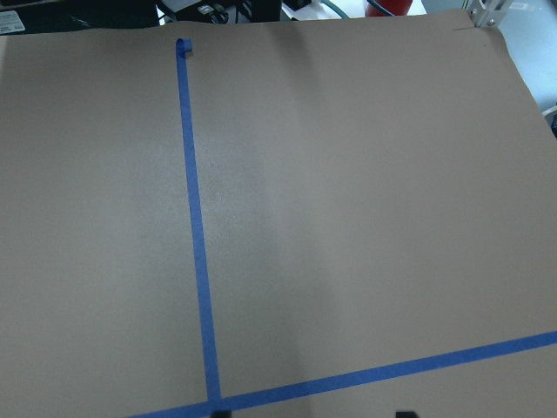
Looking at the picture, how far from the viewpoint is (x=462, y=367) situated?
1.083 feet

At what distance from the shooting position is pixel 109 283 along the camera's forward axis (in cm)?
33.4

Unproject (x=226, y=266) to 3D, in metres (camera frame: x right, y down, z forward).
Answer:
(-0.046, 0.051, 0.349)

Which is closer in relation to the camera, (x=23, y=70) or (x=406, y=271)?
(x=406, y=271)

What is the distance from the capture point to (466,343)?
0.34m

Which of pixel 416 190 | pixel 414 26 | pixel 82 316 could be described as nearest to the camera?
pixel 82 316

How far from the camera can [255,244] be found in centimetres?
36.0

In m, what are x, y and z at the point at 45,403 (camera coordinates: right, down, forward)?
(-0.171, 0.143, 0.293)

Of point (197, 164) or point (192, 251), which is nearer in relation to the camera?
point (192, 251)

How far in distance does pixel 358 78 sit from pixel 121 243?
0.31m

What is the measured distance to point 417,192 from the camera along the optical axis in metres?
0.40

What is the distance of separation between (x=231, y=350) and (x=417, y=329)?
0.512ft

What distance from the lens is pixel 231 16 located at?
0.56 metres

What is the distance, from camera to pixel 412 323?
342mm

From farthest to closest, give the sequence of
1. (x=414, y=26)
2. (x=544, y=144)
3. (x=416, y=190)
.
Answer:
1. (x=414, y=26)
2. (x=544, y=144)
3. (x=416, y=190)

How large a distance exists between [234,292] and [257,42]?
29.2 cm

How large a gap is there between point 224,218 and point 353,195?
0.13 meters

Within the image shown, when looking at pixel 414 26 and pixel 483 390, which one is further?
pixel 414 26

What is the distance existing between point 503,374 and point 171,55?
1.467ft

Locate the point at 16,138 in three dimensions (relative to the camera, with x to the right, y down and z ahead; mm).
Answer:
(-252, -67, 384)

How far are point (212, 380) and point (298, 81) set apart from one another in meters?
0.31

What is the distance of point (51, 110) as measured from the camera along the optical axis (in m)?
0.40

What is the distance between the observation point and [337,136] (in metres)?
0.42
